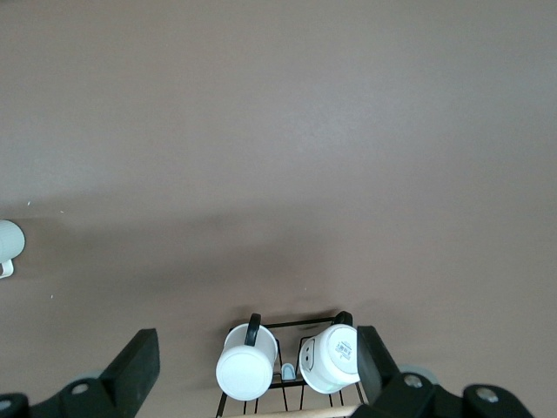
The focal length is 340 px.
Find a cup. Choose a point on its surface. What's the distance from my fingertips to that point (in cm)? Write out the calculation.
Where the fingertips would meet: pixel (258, 333), depth ≈ 16.4 cm
Cup: pixel (246, 361), depth ≈ 50.0 cm
Ahead = object depth - fingertip depth = 50.0 - 16.4 = 33.6 cm
Right of the fingertips ≈ -4.0 cm
Down from the fingertips ≈ 16.6 cm
Straight-line distance = sqrt(ahead^2 + right^2 + down^2) = sqrt(33.6^2 + (-4.0)^2 + 16.6^2) = 37.7 cm
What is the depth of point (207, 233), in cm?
62.1
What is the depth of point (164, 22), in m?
0.567
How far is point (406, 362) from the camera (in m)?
0.651
